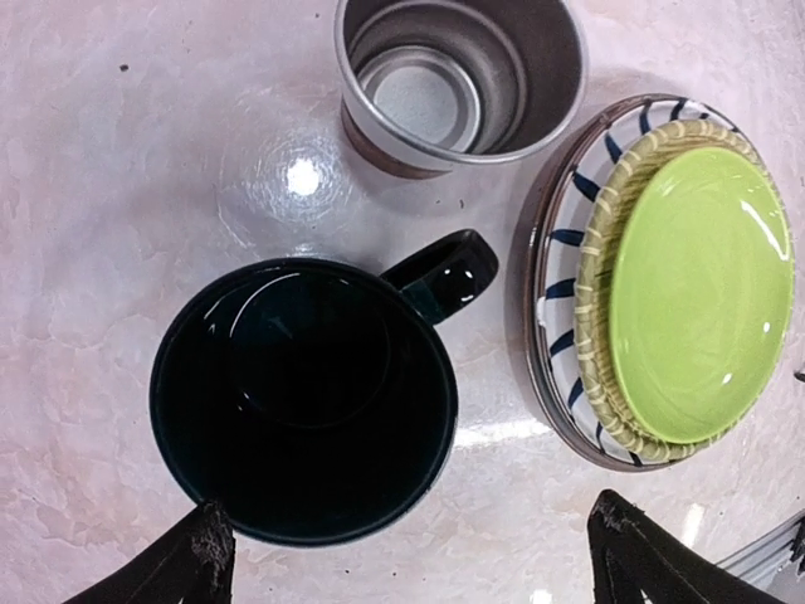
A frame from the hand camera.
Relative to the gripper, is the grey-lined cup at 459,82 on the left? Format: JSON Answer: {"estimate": false}
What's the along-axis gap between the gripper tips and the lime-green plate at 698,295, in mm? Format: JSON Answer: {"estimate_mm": 111}
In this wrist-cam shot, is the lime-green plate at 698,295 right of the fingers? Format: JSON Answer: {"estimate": true}
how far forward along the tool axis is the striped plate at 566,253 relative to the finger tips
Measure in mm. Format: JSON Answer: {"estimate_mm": 105}
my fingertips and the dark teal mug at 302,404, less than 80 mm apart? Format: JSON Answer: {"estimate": false}
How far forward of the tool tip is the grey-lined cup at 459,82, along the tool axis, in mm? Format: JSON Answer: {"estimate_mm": 156}
